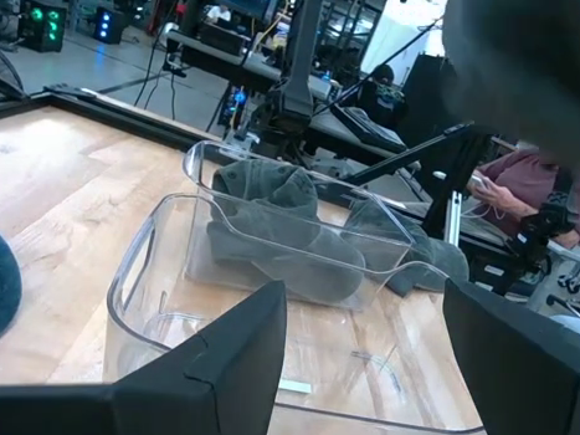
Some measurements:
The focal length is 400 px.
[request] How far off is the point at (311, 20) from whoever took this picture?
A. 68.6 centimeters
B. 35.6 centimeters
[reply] A
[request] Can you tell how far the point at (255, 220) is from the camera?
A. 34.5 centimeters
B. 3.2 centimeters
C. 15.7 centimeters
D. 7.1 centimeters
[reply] A
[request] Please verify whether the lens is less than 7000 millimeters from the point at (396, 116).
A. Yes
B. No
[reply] A
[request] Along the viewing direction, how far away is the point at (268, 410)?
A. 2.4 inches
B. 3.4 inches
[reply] B
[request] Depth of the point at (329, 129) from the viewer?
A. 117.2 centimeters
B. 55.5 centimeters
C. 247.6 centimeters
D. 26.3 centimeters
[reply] A
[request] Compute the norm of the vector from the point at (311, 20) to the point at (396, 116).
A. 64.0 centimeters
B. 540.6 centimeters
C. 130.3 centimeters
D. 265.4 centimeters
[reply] D
